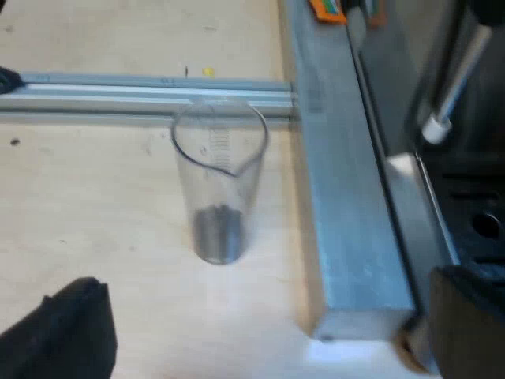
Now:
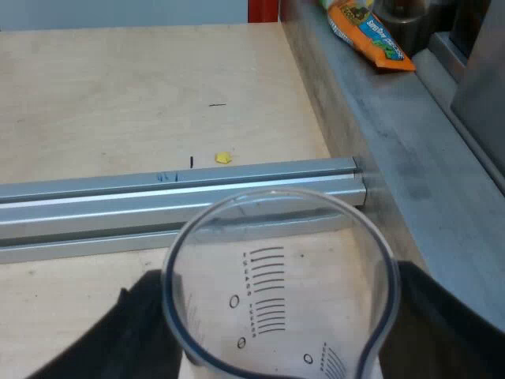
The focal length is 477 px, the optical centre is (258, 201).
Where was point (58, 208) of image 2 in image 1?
[98, 93]
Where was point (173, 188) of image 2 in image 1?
[171, 87]
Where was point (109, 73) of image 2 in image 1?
out of view
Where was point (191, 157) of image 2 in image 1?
[186, 67]
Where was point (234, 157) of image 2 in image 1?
[216, 71]
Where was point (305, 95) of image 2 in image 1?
[277, 28]
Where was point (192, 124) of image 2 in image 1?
[190, 42]
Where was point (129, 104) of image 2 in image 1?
[146, 21]
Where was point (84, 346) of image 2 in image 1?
on the gripper
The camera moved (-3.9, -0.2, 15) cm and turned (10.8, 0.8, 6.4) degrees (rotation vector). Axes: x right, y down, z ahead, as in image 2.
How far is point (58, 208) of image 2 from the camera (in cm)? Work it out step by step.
Same point in image 1: (98, 93)
Lens distortion: small
With the camera's turn undone = (98, 93) rotated by (-10.8, -0.8, -6.4) degrees = (88, 203)
Parallax in x = 88 − 58 = 30 px
Pixels from centre = 88 − 258 = -170 px
Depth = (focal length × move right − pixels from centre × move ahead) ÷ parallax = (477 × (-3.9) − (-170) × 15) ÷ 30 = (-1860.3 − (-2550)) ÷ 30 = 689.7 ÷ 30 = 23.0 cm
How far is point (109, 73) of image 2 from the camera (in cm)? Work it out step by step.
Same point in image 1: out of view, so can't triangulate
Estimated depth ≈ 38.9 cm
